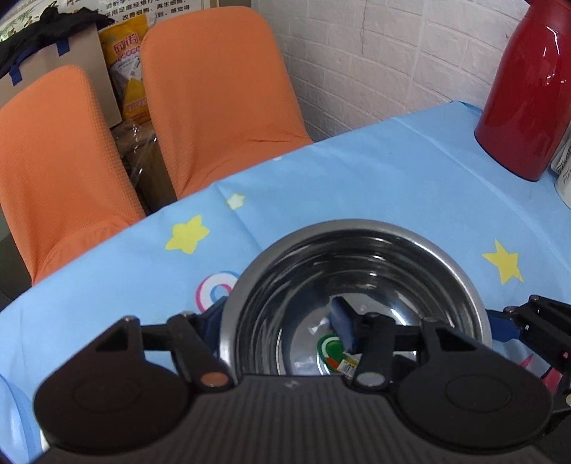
From the lens, the spot at pixel 117,406 is about 1.7 inches away.
In the comparison between the spot at pixel 269,225 and the spot at pixel 346,85, the closer to the camera is the spot at pixel 269,225.
The distance from the camera to the spot at pixel 166,185 is 31.5 inches.
Given the spot at pixel 463,358 and the spot at pixel 300,121, the farther one from the lens is the spot at pixel 300,121.
Looking through the camera, the spot at pixel 96,158 is about 16.7 inches away.
The spot at pixel 463,358 lies at a distance from the spot at pixel 346,85 of about 29.0 inches.
